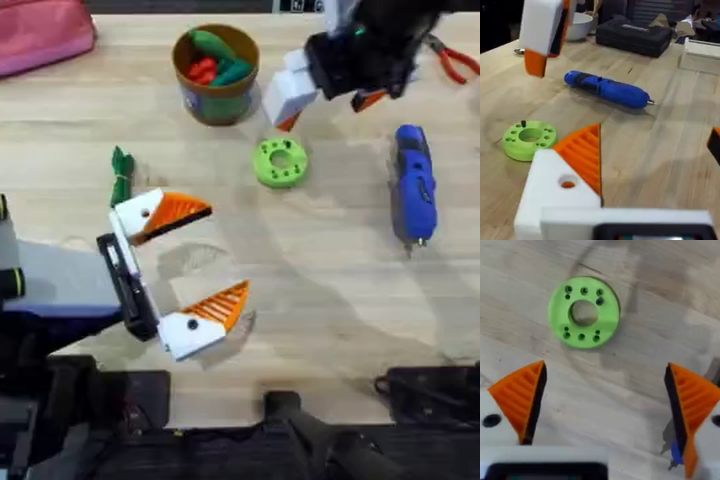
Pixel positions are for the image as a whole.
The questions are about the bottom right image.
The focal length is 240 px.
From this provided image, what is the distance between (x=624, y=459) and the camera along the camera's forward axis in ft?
1.317

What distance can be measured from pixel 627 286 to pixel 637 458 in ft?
0.887

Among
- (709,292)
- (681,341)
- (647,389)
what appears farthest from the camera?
(647,389)

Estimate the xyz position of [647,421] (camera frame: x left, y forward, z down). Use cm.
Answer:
(-7.2, 37.3, 9.4)

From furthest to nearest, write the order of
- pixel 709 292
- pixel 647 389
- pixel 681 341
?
pixel 647 389
pixel 681 341
pixel 709 292

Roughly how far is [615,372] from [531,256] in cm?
18.8

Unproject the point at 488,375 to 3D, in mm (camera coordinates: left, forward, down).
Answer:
(166, 362, 23)

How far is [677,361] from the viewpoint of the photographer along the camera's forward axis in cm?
33.5

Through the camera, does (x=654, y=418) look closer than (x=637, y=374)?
No

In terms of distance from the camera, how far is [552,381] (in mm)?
358

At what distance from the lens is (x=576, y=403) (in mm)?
369

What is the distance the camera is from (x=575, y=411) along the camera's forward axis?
1.228 feet

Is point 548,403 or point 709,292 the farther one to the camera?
point 548,403

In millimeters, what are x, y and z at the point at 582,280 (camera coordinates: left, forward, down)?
(20, 288, -94)

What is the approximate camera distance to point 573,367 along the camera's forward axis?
34.8cm

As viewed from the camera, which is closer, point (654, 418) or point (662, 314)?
point (662, 314)

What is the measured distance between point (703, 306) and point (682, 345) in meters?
0.056

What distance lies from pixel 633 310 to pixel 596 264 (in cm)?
7.3

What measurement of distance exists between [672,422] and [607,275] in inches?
9.22

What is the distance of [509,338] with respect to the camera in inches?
13.35

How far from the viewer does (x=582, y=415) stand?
1.234 ft

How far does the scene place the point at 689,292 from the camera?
30.3cm

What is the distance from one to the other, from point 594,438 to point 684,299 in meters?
0.247
